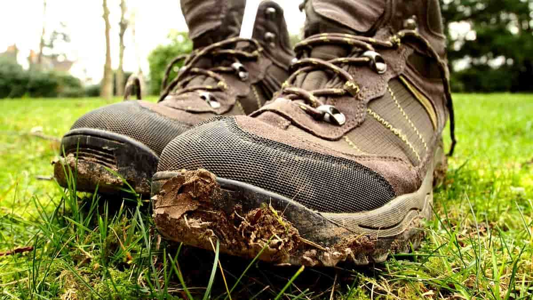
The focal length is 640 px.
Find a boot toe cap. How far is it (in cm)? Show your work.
Location: (278, 169)
Opposite edges: (171, 141), (393, 197)
Span in the image = sqrt((393 - 171)^2 + (197 - 141)^2) = 229 px
Physical span ≈ 14.1 cm
Depth = focal length * physical span / span in the image = 640 * 14.1 / 229 = 39.4 cm
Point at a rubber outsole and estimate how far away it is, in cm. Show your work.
Location: (286, 221)
Opposite edges: (154, 210), (423, 231)
Span in the image = sqrt((423 - 154)^2 + (231 - 210)^2) = 270 px
Physical span ≈ 15.7 cm
Depth = focal length * physical span / span in the image = 640 * 15.7 / 270 = 37.2 cm
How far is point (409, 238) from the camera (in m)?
0.432
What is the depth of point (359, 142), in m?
0.453
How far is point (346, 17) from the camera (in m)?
0.487
